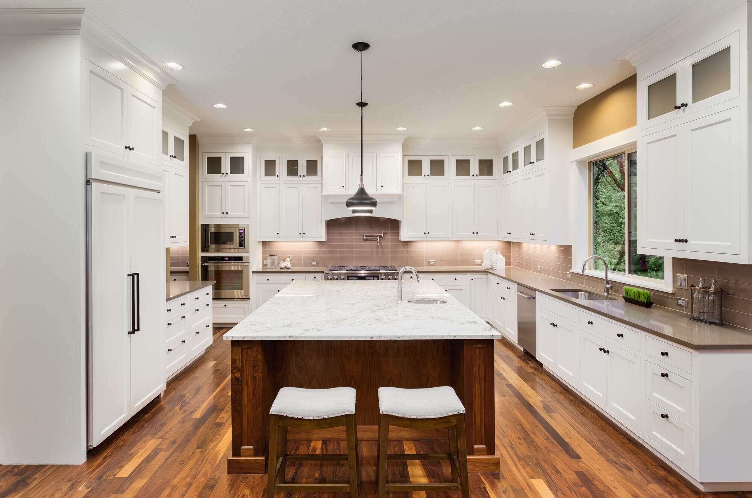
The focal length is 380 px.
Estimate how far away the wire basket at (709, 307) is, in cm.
249.6
